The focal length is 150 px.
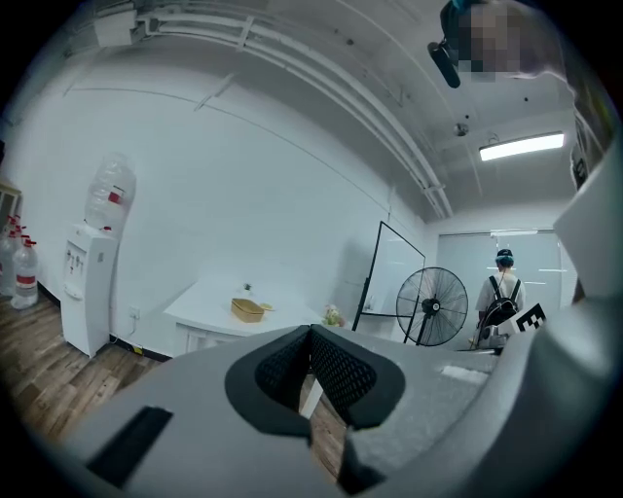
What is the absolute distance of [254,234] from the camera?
1115mm

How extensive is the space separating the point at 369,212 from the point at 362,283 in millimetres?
891

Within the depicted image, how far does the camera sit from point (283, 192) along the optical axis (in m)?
1.23

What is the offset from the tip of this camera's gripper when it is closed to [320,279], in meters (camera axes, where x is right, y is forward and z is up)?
(0.088, 1.284, -0.236)

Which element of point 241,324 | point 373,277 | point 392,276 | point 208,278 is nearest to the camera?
point 241,324

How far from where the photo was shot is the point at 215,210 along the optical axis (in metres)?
0.97

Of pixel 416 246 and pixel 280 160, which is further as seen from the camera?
pixel 416 246

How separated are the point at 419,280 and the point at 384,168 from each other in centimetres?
176.6

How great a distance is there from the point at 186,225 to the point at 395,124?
223.1cm

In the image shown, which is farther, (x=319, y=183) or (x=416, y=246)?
(x=416, y=246)

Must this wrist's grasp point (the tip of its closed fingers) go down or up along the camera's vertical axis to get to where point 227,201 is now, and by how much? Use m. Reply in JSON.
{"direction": "up", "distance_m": 0.423}

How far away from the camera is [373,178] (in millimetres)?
1849

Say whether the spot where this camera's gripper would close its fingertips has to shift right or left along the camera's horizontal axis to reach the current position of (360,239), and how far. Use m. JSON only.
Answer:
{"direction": "right", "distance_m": 0.575}

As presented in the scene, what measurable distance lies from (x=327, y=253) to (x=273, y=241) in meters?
0.55

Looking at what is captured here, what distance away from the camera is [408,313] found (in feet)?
4.50

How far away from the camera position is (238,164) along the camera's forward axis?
3.419 ft

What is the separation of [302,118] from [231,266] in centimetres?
173.0

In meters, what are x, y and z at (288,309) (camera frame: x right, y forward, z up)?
(-0.160, 1.008, -0.435)

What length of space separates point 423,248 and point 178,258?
3689 millimetres

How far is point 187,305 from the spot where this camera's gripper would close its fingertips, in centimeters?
68.4

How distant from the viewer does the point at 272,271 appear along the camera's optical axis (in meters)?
1.18

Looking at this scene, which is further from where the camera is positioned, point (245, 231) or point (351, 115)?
point (351, 115)

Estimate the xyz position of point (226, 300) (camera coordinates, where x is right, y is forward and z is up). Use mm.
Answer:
(-496, 769, -297)

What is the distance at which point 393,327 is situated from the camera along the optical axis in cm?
207.2

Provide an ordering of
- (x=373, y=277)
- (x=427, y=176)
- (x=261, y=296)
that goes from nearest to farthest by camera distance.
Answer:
1. (x=261, y=296)
2. (x=373, y=277)
3. (x=427, y=176)

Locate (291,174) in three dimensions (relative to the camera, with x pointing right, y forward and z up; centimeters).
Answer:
(-17.9, 126.7, 69.9)

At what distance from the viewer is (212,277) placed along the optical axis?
958 millimetres
